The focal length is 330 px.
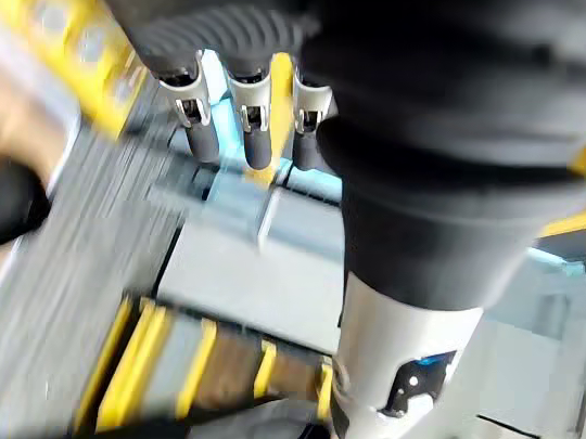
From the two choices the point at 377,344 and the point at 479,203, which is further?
the point at 377,344

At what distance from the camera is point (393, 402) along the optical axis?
9.0 cm

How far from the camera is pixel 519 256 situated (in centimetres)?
6.6

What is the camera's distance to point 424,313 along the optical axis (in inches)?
2.81

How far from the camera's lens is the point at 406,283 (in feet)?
0.225

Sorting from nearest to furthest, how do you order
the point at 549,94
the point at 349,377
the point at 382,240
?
the point at 549,94, the point at 382,240, the point at 349,377

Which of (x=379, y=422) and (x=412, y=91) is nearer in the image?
(x=412, y=91)

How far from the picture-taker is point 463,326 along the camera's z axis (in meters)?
0.074

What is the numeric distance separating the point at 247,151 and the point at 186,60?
0.077 m

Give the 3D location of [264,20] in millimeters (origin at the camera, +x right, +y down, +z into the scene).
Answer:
(-5, -38, 65)

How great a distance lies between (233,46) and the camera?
0.077 meters

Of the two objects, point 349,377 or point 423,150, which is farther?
point 349,377

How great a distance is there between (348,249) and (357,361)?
0.112 ft

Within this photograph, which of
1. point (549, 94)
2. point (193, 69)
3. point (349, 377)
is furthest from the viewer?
point (193, 69)

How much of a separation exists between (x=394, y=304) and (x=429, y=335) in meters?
0.012

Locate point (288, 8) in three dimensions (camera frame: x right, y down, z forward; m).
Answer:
(-0.001, -0.036, 0.060)

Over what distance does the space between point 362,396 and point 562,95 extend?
86mm

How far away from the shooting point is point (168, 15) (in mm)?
73

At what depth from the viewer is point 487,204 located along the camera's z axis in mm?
54

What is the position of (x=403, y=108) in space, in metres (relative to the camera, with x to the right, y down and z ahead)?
(0.017, -0.017, 0.052)

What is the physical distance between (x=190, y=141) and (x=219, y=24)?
0.113 metres

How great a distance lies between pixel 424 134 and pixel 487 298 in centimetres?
4.1

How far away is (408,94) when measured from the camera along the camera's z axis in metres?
0.050
